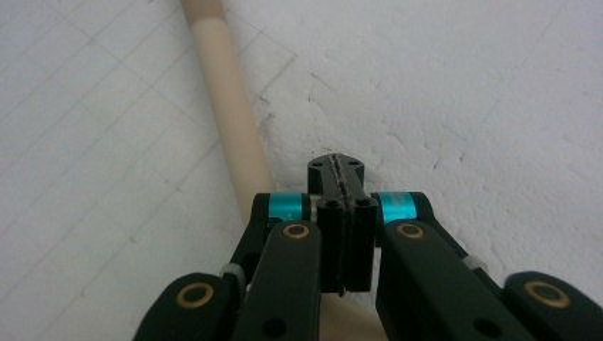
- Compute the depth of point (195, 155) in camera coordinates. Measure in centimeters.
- 11.5 centimeters from the camera.
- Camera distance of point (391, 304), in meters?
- Close to 0.066 meters.
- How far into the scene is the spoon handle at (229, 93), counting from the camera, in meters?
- It's roughly 0.117 meters from the lens.
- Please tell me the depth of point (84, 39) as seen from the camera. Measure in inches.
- That's 5.2 inches.
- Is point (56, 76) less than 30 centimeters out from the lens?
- yes
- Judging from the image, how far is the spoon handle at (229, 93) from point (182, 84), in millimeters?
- Best guess: 22 millimeters.
